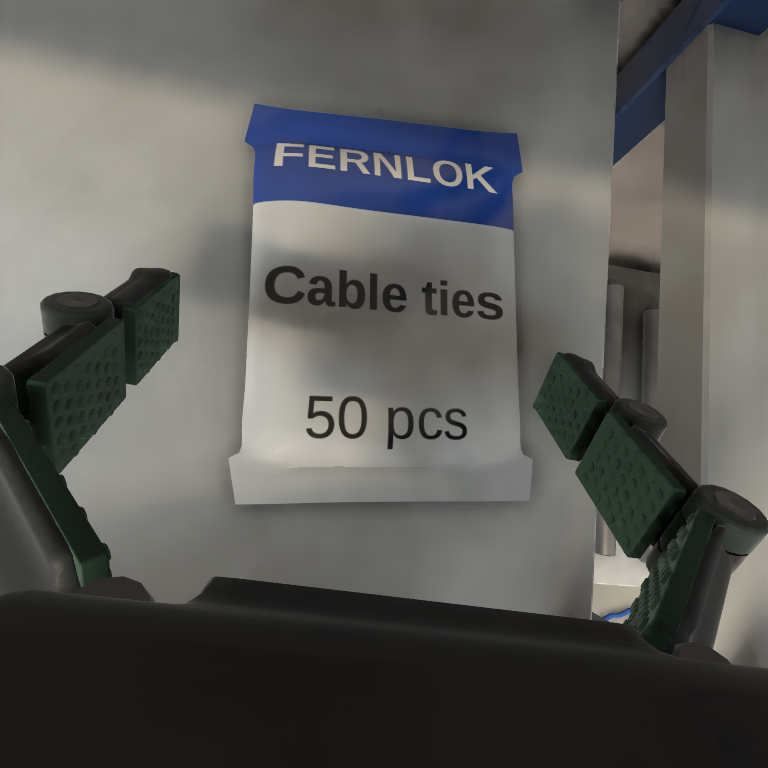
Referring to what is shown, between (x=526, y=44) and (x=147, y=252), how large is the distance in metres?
0.21

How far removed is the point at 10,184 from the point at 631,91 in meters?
0.37

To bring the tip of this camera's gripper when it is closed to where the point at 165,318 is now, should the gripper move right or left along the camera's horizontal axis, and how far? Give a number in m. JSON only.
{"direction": "left", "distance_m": 0.064}

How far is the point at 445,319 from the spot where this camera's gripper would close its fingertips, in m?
0.05

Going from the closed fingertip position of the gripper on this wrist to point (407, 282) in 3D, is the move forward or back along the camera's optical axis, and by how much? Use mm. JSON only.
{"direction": "forward", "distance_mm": 37}

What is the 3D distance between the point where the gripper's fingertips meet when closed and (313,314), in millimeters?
38

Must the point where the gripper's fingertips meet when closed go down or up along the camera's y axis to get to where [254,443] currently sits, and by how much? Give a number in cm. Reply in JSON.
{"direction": "down", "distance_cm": 3.6}

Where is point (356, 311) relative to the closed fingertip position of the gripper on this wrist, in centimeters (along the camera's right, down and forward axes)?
(-0.7, -1.8, 3.0)

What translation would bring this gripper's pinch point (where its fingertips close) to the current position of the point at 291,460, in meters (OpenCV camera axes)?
(-0.033, 0.043, 0.021)

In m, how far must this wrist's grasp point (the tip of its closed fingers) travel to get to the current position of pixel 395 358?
0.03

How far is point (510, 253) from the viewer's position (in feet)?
0.73

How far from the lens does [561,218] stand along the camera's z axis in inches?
9.22

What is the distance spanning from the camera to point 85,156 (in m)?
0.20

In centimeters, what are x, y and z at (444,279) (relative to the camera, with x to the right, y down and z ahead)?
(2.7, -4.6, 21.2)

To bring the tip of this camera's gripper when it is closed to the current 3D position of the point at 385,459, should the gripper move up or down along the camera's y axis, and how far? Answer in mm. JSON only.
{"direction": "down", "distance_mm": 44}

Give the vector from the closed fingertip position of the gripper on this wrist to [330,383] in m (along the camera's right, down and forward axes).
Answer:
(-0.017, 0.012, 0.023)

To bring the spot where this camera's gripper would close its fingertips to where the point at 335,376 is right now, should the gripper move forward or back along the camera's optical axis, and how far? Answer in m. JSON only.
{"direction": "forward", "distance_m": 0.024}

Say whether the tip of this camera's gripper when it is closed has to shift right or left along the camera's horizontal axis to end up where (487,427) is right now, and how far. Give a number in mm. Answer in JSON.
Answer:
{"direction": "right", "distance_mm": 48}

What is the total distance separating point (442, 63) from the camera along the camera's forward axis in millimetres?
233

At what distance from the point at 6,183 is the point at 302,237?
0.12 meters
